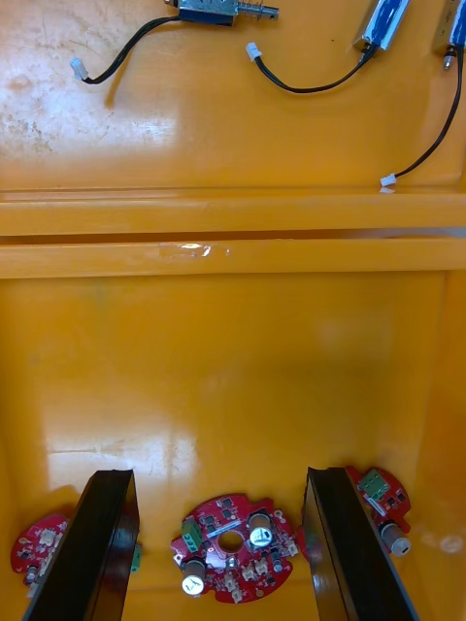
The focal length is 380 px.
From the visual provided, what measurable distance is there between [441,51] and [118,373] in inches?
10.60

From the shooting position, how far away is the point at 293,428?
270 millimetres

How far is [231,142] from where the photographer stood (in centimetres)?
21.9

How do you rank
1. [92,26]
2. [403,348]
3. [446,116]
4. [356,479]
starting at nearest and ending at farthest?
[92,26], [446,116], [403,348], [356,479]

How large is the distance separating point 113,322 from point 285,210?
0.135 m

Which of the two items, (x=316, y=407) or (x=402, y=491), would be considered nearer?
(x=316, y=407)

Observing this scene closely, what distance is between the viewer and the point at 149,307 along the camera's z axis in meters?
0.242

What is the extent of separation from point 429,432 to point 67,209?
27.4cm

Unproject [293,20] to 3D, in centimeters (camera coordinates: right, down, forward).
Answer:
(3.8, -15.2, 20.5)

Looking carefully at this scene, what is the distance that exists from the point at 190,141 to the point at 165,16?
64 millimetres

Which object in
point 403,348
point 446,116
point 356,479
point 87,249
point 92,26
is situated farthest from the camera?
point 356,479

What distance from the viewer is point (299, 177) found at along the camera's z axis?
0.740 ft

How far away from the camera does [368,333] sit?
9.96 inches

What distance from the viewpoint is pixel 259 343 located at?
251 millimetres

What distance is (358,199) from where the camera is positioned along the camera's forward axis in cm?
16.7

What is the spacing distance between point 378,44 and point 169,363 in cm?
21.8

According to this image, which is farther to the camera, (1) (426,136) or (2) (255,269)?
(1) (426,136)

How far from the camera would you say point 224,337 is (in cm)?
24.9

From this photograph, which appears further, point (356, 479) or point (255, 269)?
point (356, 479)

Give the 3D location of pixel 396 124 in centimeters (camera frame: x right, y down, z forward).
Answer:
(10.1, -10.3, 22.1)

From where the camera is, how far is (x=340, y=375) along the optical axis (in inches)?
10.26

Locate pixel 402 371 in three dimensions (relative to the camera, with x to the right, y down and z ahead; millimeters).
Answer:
(123, 48, 262)

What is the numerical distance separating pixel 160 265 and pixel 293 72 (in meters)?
0.136
